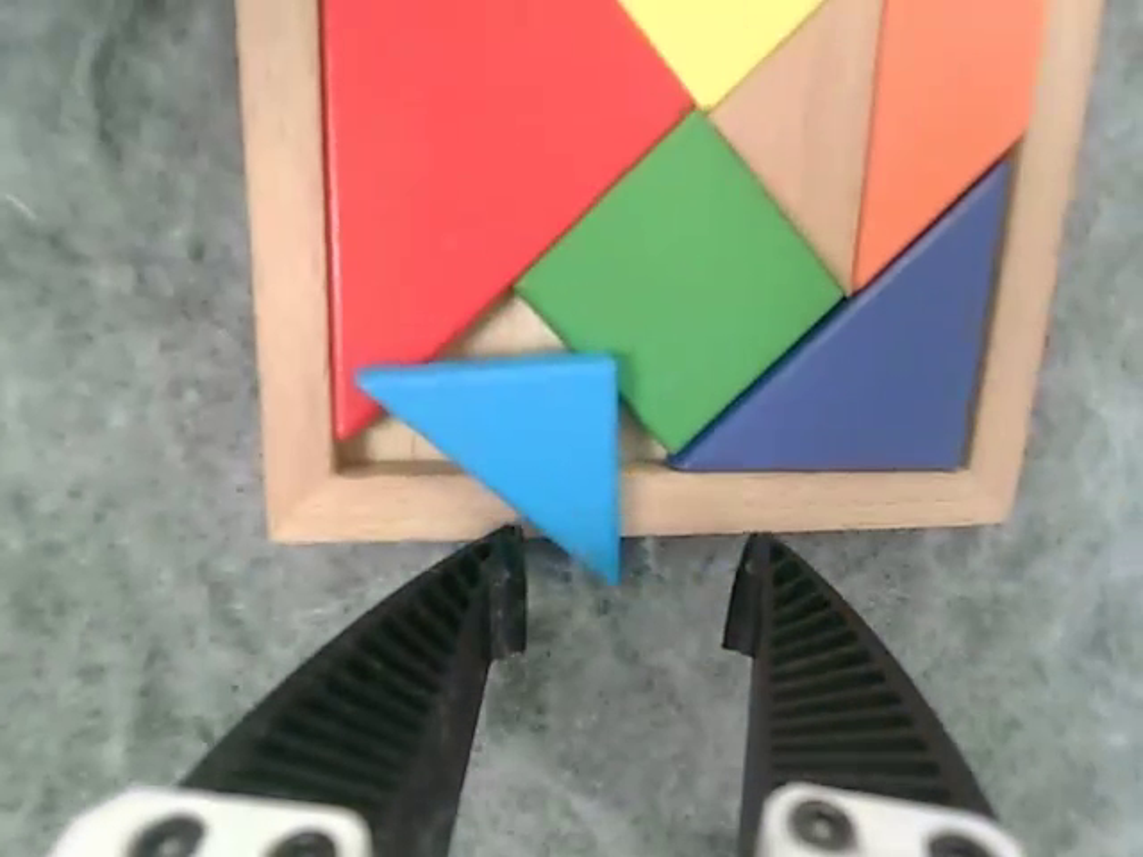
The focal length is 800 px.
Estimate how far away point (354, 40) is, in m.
0.103
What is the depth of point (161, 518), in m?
0.121
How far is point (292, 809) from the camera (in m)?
0.074
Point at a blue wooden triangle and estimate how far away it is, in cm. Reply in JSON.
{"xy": [876, 393], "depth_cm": 12.9}
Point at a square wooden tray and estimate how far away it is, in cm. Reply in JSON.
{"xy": [383, 486], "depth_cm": 12.0}
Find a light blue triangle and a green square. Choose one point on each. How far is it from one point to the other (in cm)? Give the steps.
Light blue triangle: pixel (529, 424), depth ≈ 11.3 cm
Green square: pixel (688, 277), depth ≈ 11.9 cm
Difference in the image plane ≈ 3.2 cm
Depth difference = 11.9 - 11.3 = 0.6 cm
Straight-line distance = sqrt(difference in the image plane^2 + depth difference^2) = sqrt(3.2^2 + 0.6^2) = 3.3 cm
